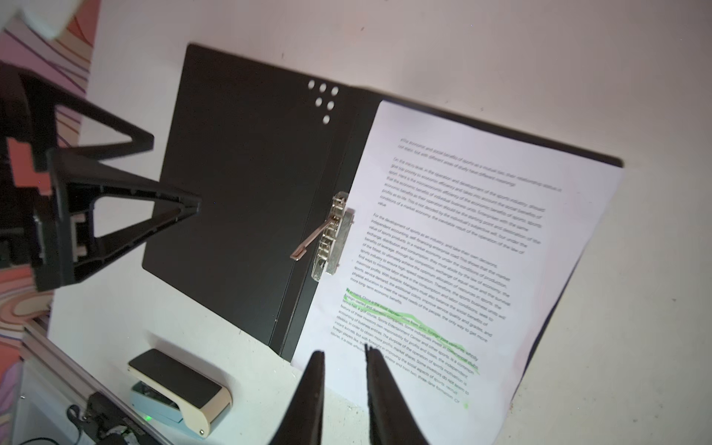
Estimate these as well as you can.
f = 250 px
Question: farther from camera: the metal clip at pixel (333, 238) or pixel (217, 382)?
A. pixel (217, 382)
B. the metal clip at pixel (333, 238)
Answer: A

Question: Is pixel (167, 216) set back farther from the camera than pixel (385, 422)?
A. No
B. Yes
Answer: B

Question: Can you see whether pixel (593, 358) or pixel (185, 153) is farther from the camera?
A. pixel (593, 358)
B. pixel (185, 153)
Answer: B

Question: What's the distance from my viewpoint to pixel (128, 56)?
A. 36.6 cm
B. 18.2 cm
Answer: A

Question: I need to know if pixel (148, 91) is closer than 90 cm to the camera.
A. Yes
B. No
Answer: A

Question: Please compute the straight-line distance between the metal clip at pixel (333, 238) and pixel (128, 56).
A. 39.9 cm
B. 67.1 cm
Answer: A

